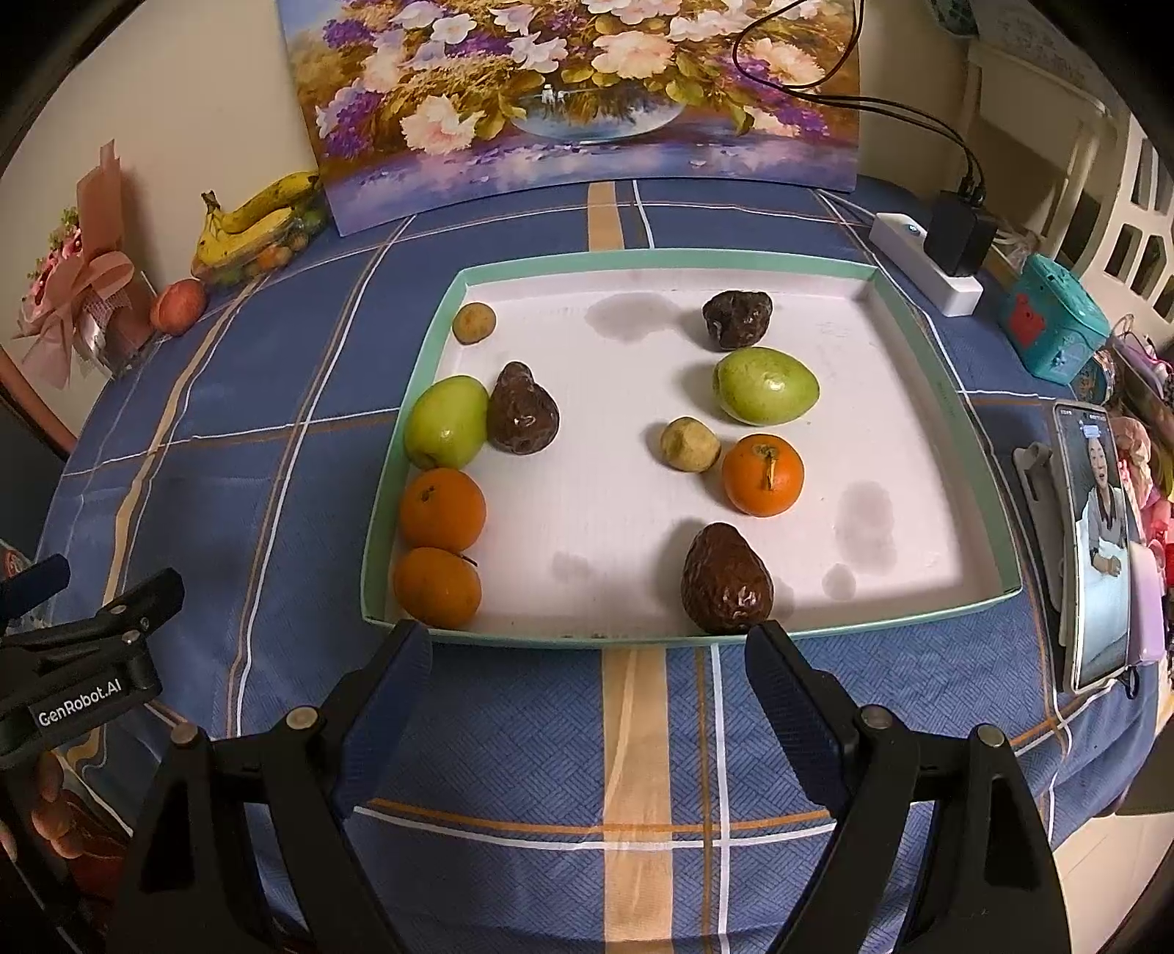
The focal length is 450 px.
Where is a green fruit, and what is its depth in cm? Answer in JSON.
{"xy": [446, 423], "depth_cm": 19.4}
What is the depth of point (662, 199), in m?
0.34
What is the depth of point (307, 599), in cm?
19.7
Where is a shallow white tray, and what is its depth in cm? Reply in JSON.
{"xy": [947, 412], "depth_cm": 18.5}
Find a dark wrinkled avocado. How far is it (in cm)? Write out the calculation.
Position in the image: (523, 409)
Opposite edges: (515, 454), (531, 376)
Size in the image = √((531 − 515)² + (454 − 376)²) = 80 px
Real size ≈ 3.9 cm
Distance = focal length × real size ÷ size in the image = 450 × 3.9 ÷ 80 = 21.9 cm
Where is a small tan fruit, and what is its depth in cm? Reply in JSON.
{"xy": [474, 323], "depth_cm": 25.0}
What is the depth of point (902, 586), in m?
0.17
